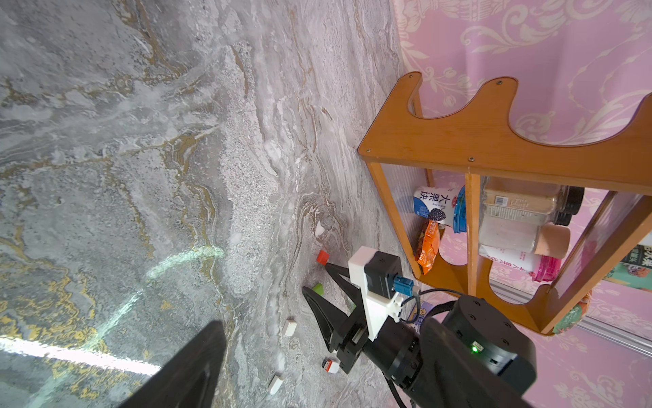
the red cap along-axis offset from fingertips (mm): 199
